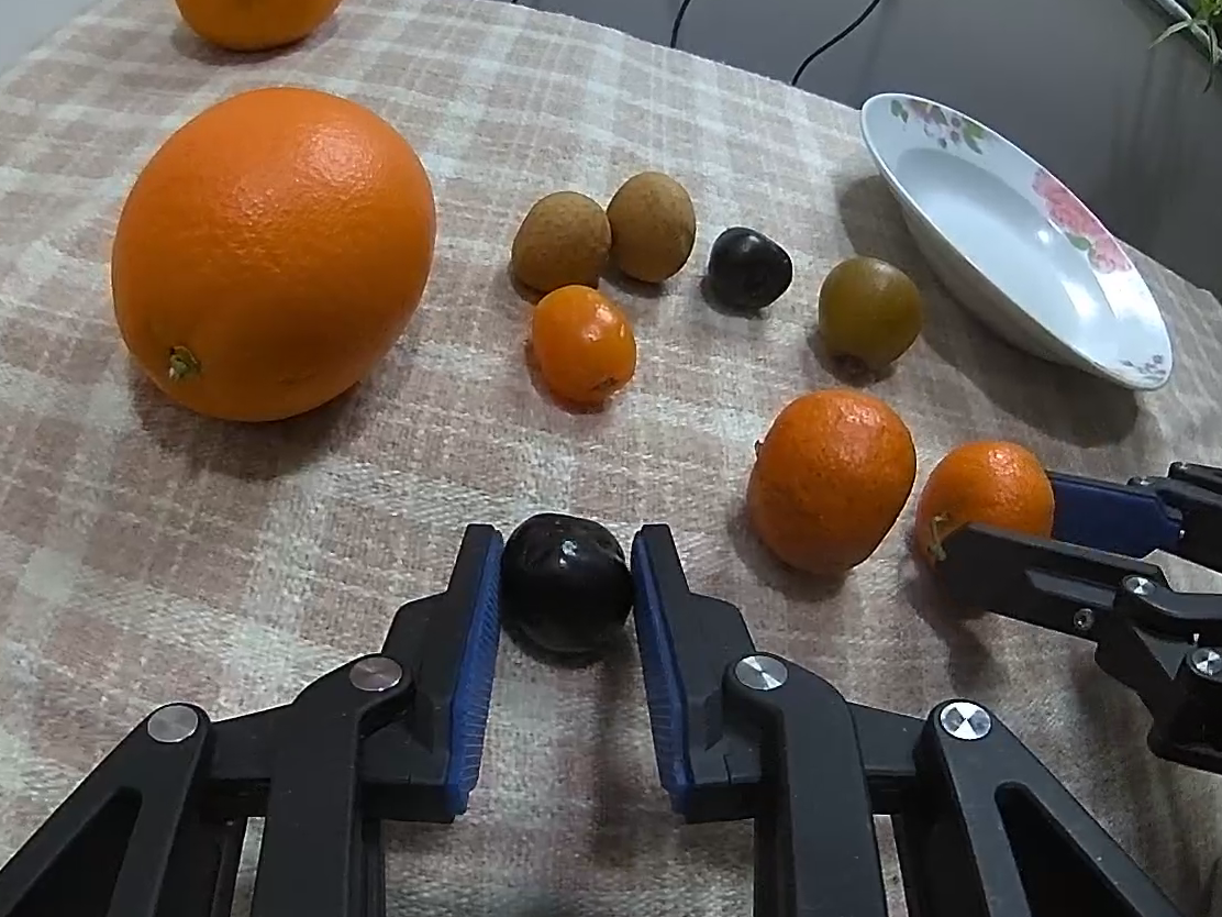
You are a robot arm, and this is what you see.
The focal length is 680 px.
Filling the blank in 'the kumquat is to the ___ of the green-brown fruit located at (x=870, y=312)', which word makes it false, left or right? right
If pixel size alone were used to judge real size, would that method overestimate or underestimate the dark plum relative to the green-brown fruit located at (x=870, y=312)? overestimate
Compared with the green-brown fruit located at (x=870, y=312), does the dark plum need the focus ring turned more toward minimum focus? yes
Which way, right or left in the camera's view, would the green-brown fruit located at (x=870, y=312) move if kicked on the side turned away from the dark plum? left
